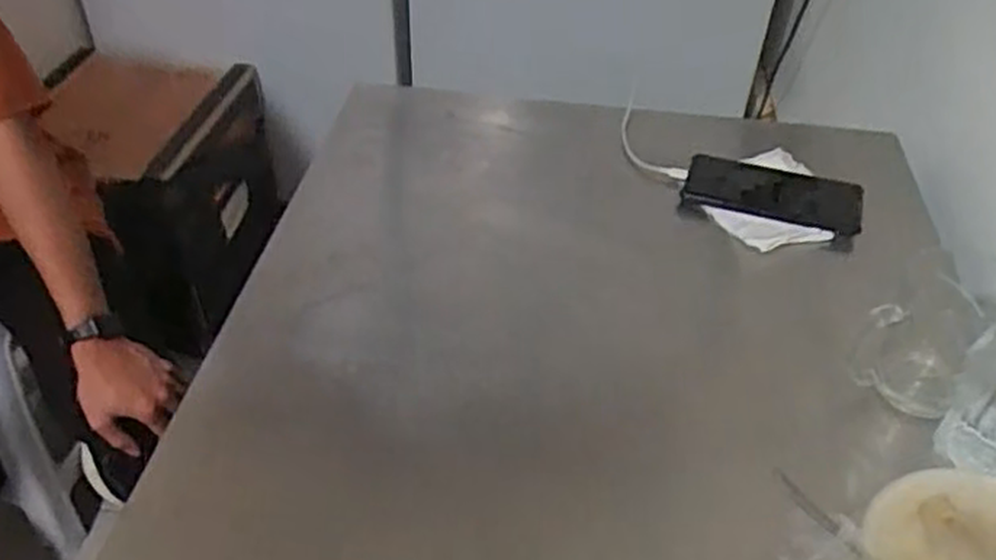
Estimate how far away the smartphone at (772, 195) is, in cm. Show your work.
Opposite edges: (686, 177), (862, 214)
Actual span across the line of sight ~ 17.4 cm
Span in the image = sqrt((862 - 686)**2 + (214 - 177)**2) = 180 px
Focal length ~ 830 px
Depth = focal length * actual span / span in the image = 830 * 17.4 / 180 = 80.2 cm
